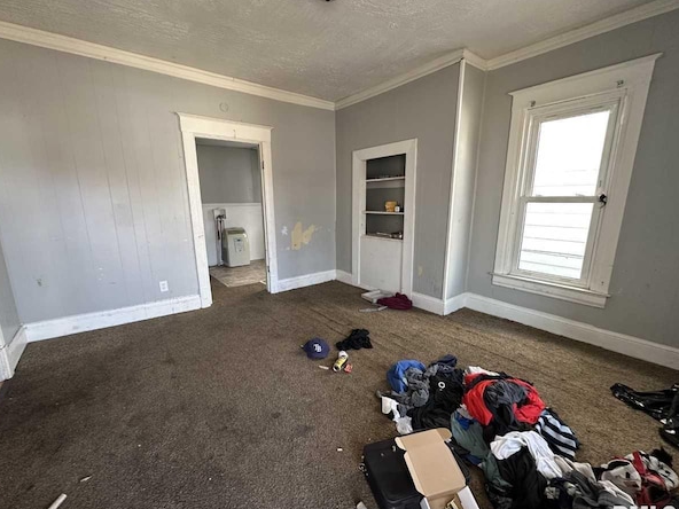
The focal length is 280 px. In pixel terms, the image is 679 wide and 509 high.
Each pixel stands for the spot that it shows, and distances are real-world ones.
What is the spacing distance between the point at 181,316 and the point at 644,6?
4.86 metres

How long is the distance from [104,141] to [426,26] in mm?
3118

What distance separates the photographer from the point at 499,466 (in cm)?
129

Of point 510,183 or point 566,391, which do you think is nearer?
point 566,391

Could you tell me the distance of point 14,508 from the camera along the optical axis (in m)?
1.17

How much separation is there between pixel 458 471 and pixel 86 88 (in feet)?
13.2

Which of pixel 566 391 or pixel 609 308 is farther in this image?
pixel 609 308

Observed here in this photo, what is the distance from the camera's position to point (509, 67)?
2904 mm

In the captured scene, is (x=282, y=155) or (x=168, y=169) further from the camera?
(x=282, y=155)

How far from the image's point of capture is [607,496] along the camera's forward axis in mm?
1076

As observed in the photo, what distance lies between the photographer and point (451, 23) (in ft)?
7.77

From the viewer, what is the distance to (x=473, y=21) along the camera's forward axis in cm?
235

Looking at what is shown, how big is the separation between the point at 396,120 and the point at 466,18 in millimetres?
1253

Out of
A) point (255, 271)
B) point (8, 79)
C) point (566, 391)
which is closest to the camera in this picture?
point (566, 391)

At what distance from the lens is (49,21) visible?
2234 millimetres

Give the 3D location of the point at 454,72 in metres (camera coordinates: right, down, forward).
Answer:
(1.13, -1.79, 2.88)

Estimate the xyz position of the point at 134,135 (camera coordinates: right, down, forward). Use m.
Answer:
(-2.10, -1.21, 2.89)

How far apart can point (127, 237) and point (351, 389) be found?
2742 mm

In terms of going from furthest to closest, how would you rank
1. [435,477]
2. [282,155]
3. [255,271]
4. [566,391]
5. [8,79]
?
[255,271] > [282,155] > [8,79] > [566,391] > [435,477]

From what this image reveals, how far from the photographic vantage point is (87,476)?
133 centimetres

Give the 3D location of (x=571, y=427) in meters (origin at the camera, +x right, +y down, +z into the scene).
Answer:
(1.34, 1.00, 1.65)

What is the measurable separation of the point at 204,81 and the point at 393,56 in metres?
2.08

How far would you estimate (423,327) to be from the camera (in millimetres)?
2952
